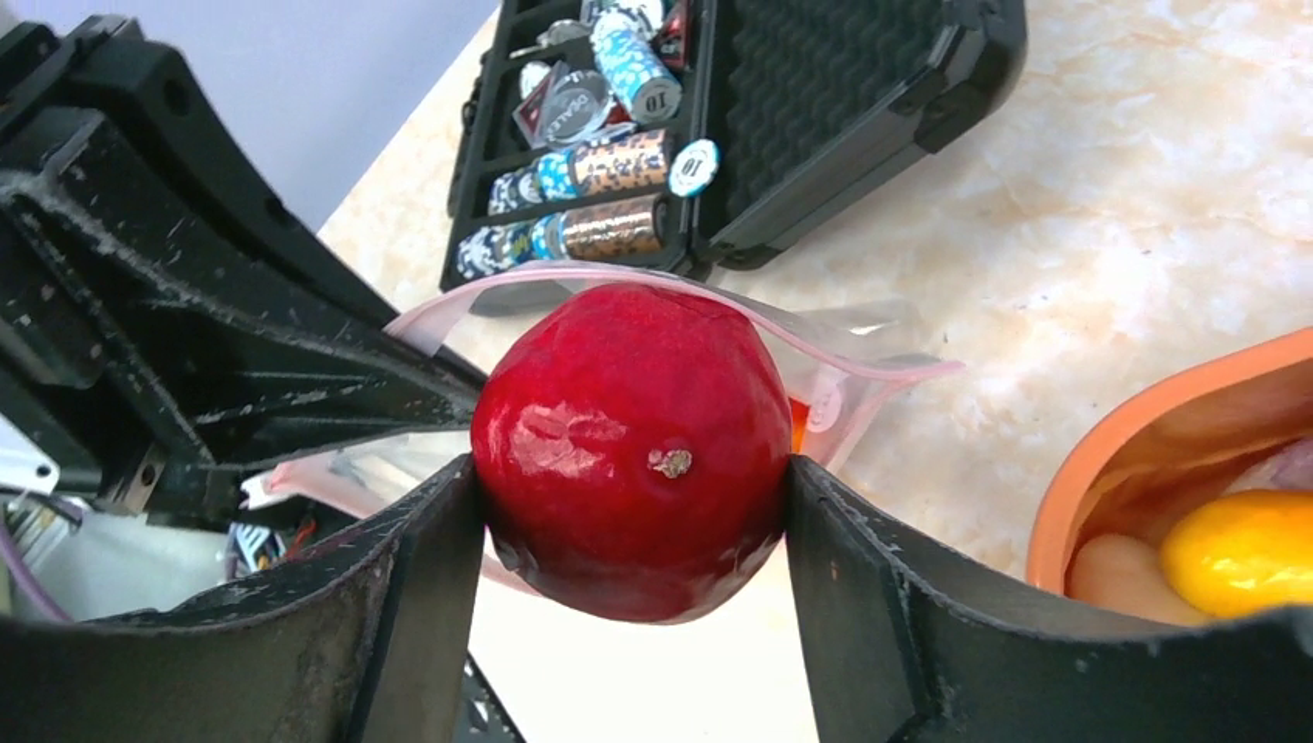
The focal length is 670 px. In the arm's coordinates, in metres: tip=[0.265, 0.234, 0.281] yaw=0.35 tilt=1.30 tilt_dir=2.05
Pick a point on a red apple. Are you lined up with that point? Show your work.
Red apple: at (632, 449)
Going straight down, the gripper lands at: (639, 468)
Error right in the image ~ 0.012 m
Error up in the image ~ -0.004 m
Image right, in the arm's axes = (cos(yaw), sin(yaw)) = (cos(0.35), sin(0.35)) = (0.939, 0.343)
Image up, in the arm's axes = (-sin(yaw), cos(yaw)) = (-0.343, 0.939)
Move = error right * image right + error up * image up = 0.012 * (0.939, 0.343) + (-0.004) * (-0.343, 0.939) = (0.013, 0.000) m
Goal = tip + move = (0.265, 0.234) + (0.013, 0.000) = (0.278, 0.234) m
Distance to move = sqrt(0.013**2 + 0.000**2) = 0.013 m
Lined up (within 0.02 m)? 0.013 < 0.02, so yes
